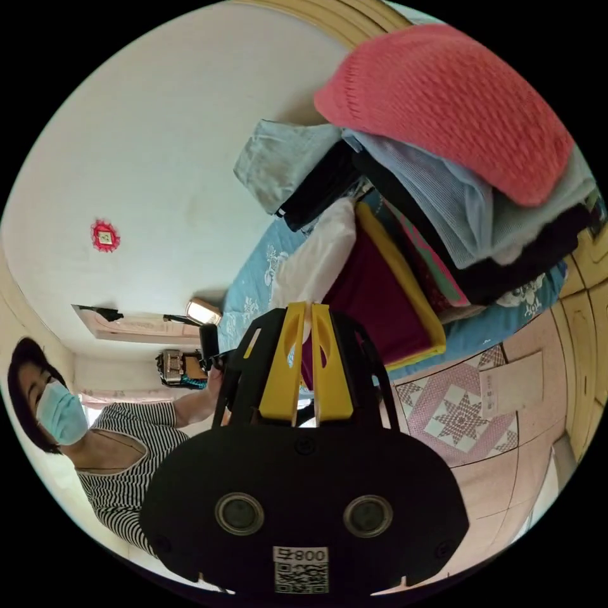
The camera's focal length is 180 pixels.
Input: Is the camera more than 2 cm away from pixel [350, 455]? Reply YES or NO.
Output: YES
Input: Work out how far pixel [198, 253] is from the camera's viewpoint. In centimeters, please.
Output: It's 120.5 cm away.
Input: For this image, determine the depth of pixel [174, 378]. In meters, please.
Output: The depth is 2.657 m.
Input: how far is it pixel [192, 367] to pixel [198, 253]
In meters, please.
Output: Roughly 2.940 m in a straight line.
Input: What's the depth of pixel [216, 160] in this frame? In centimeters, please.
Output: Somewhere near 66.5 cm.
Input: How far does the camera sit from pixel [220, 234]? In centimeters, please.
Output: 112.7 cm, roughly.
